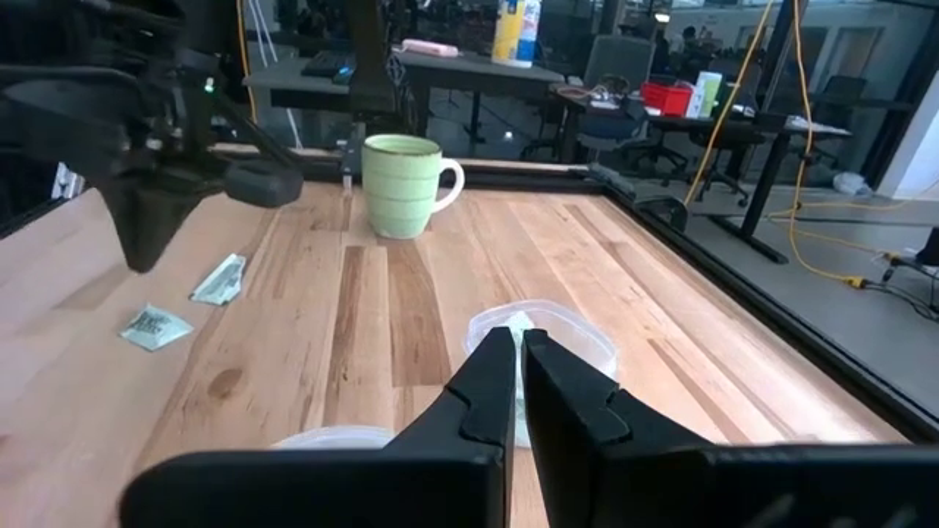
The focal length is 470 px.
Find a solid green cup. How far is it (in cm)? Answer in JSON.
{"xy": [405, 162], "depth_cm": 49.9}
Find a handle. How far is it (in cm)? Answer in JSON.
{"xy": [448, 163], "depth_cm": 56.8}
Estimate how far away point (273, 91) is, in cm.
132.0
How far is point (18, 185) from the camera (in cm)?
55.5
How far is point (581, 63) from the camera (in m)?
3.564
